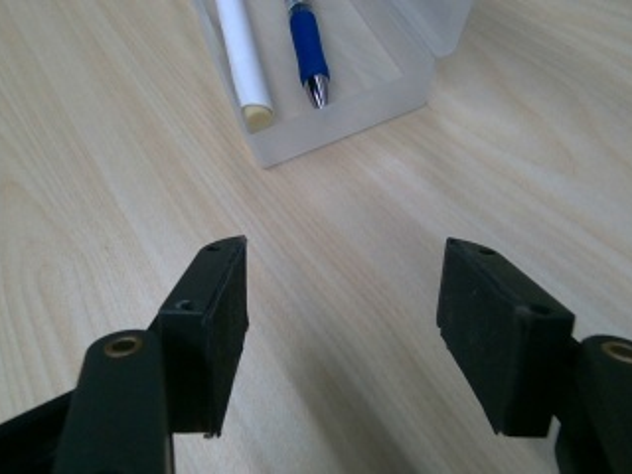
**Camera distance of the point at x=573, y=220? Answer in mm. No need to be exact. Don't use digits.**
one hundred thirty-eight millimetres

**Which is farther out, the white stick at x=241, y=60 or the point at x=413, y=326?**
the white stick at x=241, y=60

**I need to know: is the point at x=307, y=145 nearer the camera than the point at x=157, y=60 is? Write 1 for yes and 0 for no.**
1

**How far is the point at x=364, y=249 from where the picture was taken? Answer in mm. No need to be exact. Don't use digits.**
one hundred forty-three millimetres

**Can you tell how far the point at x=184, y=210 is from the camera? Answer in mm. No need to be exact. Don't use digits.**
one hundred fifty-nine millimetres

**Quick one: depth of the point at x=457, y=439? Answer in mm. No need to be exact. Don't use digits.**
one hundred fourteen millimetres

**How far is the point at x=573, y=220 from the point at x=413, y=326? Answer in mm. No need to be exact. Don't use digits.**
sixty-two millimetres

